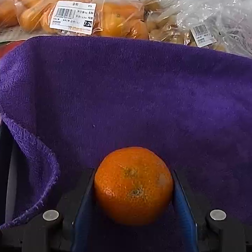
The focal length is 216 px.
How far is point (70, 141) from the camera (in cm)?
14.7
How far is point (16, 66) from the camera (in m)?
0.139
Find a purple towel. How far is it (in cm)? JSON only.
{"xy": [172, 93], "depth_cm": 19.9}
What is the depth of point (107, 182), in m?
0.098
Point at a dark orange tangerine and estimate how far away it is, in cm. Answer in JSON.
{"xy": [133, 185], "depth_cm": 9.5}
